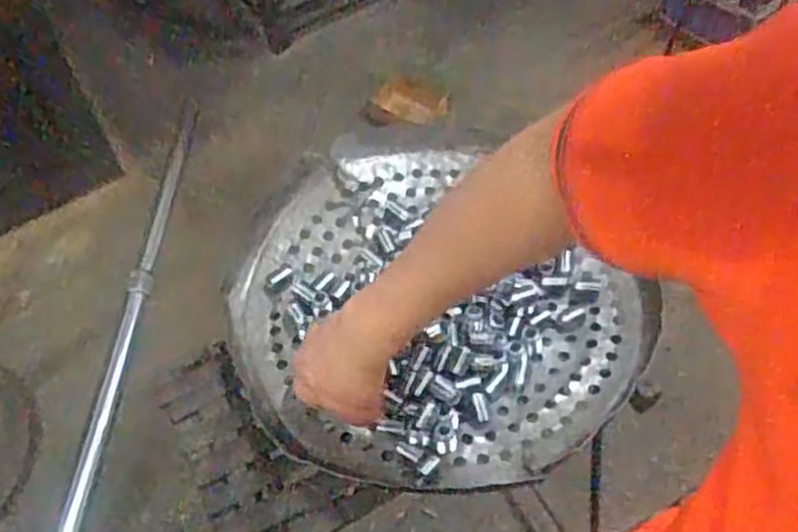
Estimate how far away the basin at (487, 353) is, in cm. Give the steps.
Edges: (226, 311), (663, 311)
Actual size: about 40.4 cm
Size in the image = 663 - 226 = 437 px
Focal length: about 760 px
Depth = focal length * actual size / size in the image = 760 * 40.4 / 437 = 70.3 cm
